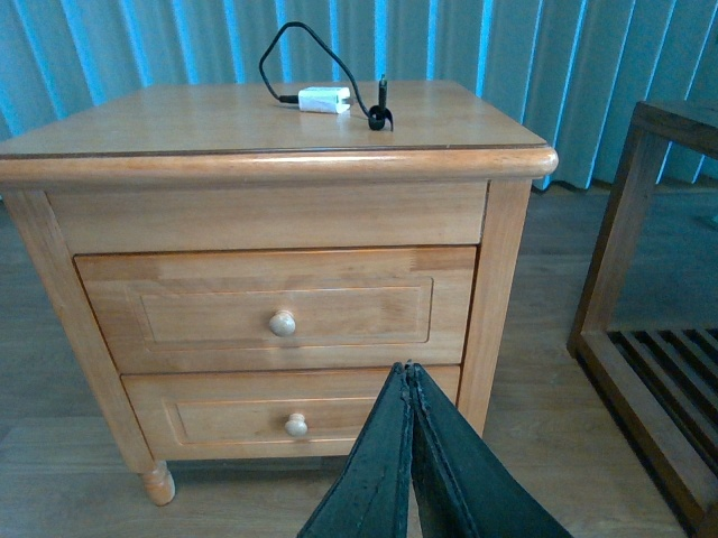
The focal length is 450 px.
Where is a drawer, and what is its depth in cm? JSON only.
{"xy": [175, 313], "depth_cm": 44.2}
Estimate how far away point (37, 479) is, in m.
0.661
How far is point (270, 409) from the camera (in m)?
0.517
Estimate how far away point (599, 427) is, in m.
0.722
